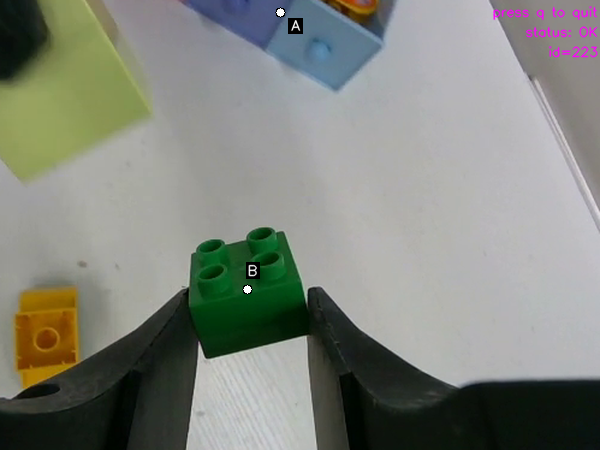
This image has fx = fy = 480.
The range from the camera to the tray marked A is 35.7 cm.
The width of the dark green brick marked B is 3.1 cm.
